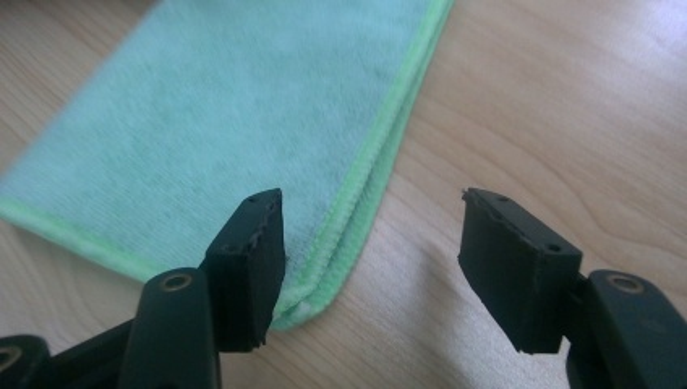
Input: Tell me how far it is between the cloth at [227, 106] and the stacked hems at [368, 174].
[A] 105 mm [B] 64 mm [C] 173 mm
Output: B
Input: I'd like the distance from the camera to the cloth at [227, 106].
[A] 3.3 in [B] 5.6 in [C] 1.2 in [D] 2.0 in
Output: B
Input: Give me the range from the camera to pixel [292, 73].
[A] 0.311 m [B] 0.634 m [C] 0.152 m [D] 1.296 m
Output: C
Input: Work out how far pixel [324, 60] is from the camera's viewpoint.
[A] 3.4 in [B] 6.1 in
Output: B
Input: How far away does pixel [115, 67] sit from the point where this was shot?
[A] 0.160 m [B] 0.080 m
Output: A
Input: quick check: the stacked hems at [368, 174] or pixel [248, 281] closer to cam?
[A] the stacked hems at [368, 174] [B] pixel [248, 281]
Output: B
